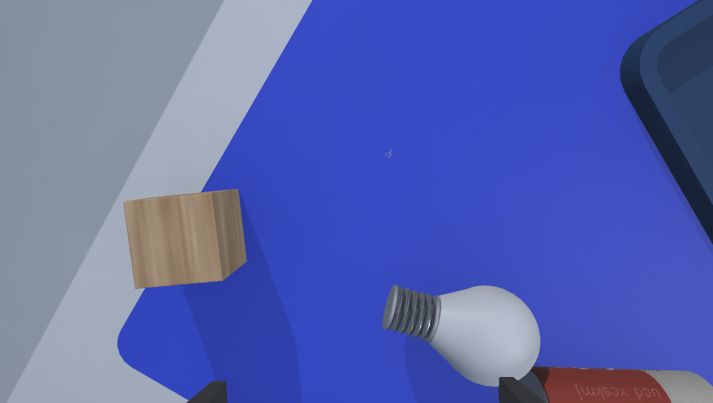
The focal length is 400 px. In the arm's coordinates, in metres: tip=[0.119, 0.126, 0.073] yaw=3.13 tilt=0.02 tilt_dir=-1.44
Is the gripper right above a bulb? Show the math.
Bulb: at (470, 329)
Spot straight below the gripper: (361, 333)
Error right in the picture: about 0.037 m
Error up in the picture: about 0.013 m
Picture right, in the arm's axes = (cos(yaw), sin(yaw)) = (cos(3.13), sin(3.13)) = (-1.000, 0.012)
Picture up, in the arm's axes = (-sin(yaw), cos(yaw)) = (-0.012, -1.000)
Move = error right * picture right + error up * picture up = 0.037 * (-1.000, 0.012) + 0.013 * (-0.012, -1.000) = (-0.037, -0.013) m
Goal = tip + move = (0.119, 0.126) + (-0.037, -0.013) = (0.082, 0.113) m
Distance to move = sqrt((-0.037)^2 + (-0.013)^2) = 0.039 m
Lined up (within 0.02 m)? 0.039 >= 0.02, so no
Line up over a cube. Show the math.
Cube: at (185, 238)
Spot straight below the gripper: (361, 333)
Error right in the picture: about -0.058 m
Error up in the picture: about 0.045 m
Picture right, in the arm's axes = (cos(yaw), sin(yaw)) = (cos(3.13), sin(3.13)) = (-1.000, 0.012)
Picture up, in the arm's axes = (-sin(yaw), cos(yaw)) = (-0.012, -1.000)
Move = error right * picture right + error up * picture up = -0.058 * (-1.000, 0.012) + 0.045 * (-0.012, -1.000) = (0.057, -0.046) m
Goal = tip + move = (0.119, 0.126) + (0.057, -0.046) = (0.176, 0.080) m
Distance to move = sqrt(0.057^2 + (-0.046)^2) = 0.073 m
Lined up already (within 0.02 m)? 0.073 >= 0.02, so no
